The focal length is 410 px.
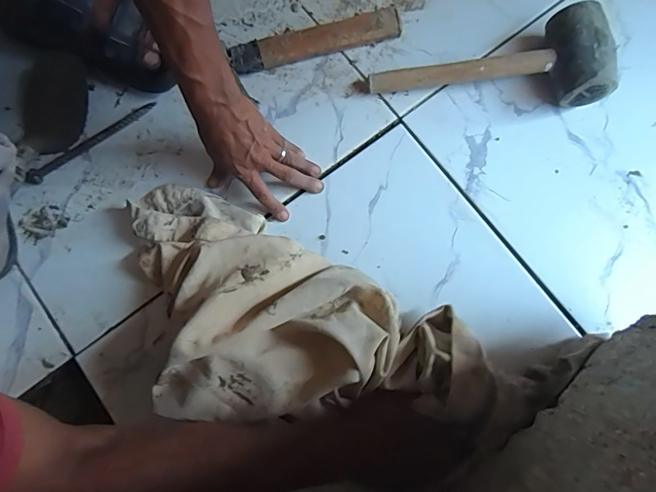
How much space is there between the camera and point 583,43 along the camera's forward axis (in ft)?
1.575

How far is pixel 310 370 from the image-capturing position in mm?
419

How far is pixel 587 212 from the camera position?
51.8cm

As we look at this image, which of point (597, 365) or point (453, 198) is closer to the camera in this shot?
point (597, 365)

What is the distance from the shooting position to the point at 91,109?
21.50 inches

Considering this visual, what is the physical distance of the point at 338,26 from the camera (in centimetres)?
54.5

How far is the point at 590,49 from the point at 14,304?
750 mm

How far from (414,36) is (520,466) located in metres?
0.525

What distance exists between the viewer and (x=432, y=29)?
563 millimetres

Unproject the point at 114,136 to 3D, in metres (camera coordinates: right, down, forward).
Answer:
(-0.279, -0.144, 0.536)

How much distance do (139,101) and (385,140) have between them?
1.093 feet

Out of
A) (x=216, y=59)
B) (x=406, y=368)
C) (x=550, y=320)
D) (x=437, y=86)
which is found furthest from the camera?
(x=437, y=86)

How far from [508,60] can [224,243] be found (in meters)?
0.409

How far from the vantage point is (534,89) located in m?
0.546

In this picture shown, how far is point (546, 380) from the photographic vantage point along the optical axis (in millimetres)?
450

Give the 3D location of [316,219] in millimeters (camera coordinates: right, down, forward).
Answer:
(-14, -33, 515)

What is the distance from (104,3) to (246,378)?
48.3 centimetres

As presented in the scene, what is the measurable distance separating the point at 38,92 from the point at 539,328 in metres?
0.711

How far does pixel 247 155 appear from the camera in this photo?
463mm

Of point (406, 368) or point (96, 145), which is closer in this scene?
point (406, 368)

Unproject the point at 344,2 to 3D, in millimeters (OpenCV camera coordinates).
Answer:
(23, -340, 572)

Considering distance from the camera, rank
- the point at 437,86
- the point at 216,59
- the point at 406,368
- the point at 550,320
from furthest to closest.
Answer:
1. the point at 437,86
2. the point at 550,320
3. the point at 406,368
4. the point at 216,59
